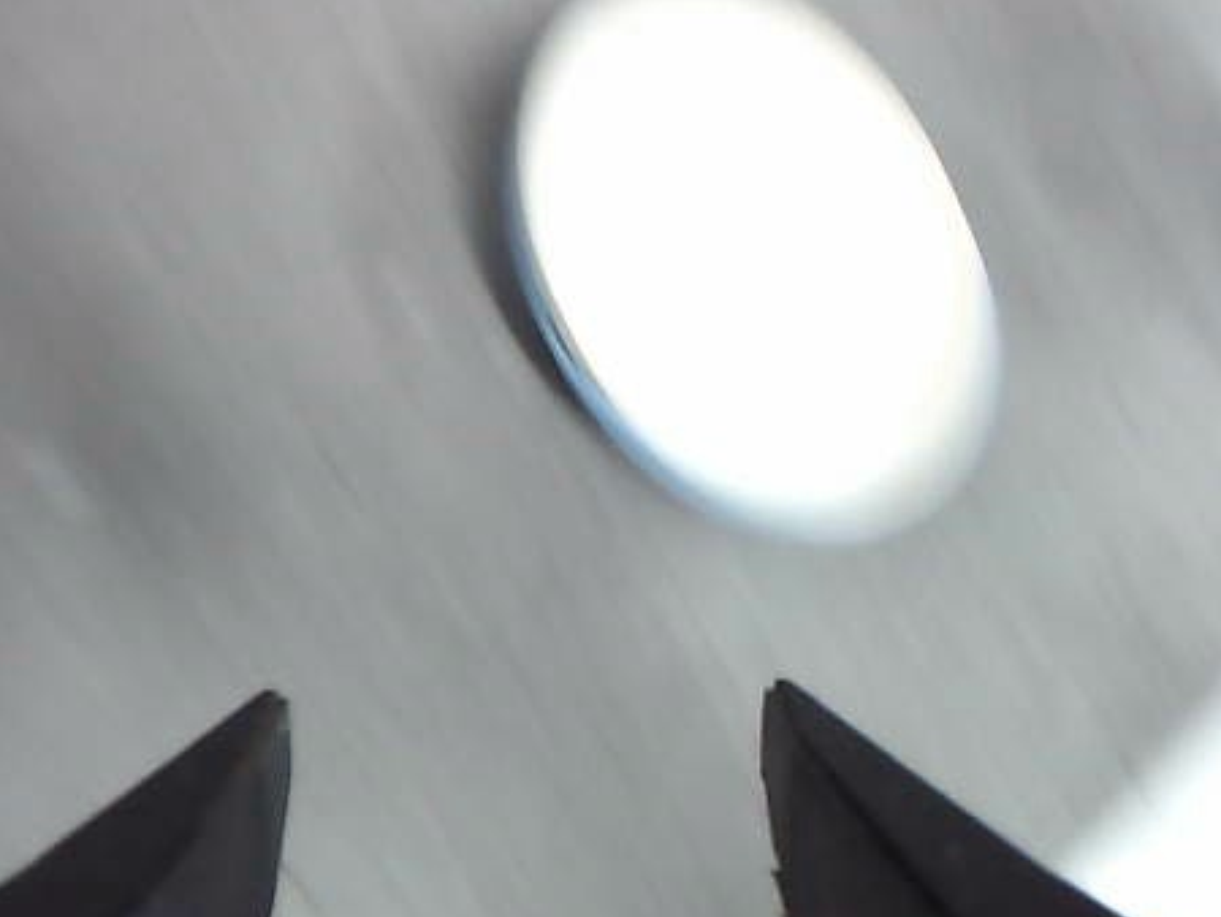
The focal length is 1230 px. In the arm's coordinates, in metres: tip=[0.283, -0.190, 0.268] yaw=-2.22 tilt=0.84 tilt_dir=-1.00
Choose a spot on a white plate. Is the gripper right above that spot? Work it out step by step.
White plate: at (755, 250)
Going straight down, the gripper lands at: (214, 885)
Offset right in the image ≈ 0.179 m
Offset up in the image ≈ 0.231 m
Image right, in the arm's axes = (cos(yaw), sin(yaw)) = (cos(-2.22), sin(-2.22)) = (-0.605, -0.797)
Image up, in the arm's axes = (-sin(yaw), cos(yaw)) = (0.797, -0.605)
Move = offset right × image right + offset up × image up = 0.179 × (-0.605, -0.797) + 0.231 × (0.797, -0.605) = (0.076, -0.282) m
Target = tip + move = (0.283, -0.190) + (0.076, -0.282) = (0.359, -0.472) m
Distance to move = √(0.076² + (-0.282)²) = 0.292 m
Lined up (within 0.02 m)? 0.292 ≥ 0.02, so no
